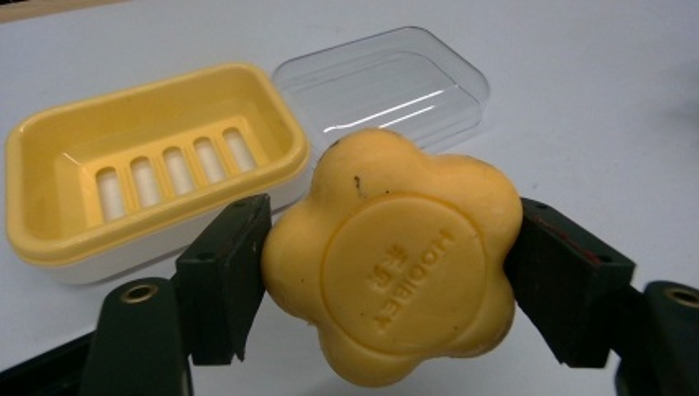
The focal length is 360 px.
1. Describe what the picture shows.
A dark gripper holds a yellow flower-shaped bar of soap above a pale surface, with a yellow and white slotted soap dish and a clear lid behind it.
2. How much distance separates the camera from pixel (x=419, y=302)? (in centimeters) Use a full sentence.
The distance from the camera to pixel (x=419, y=302) comes out to 8.1 centimeters.
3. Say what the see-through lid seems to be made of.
Clear plastic
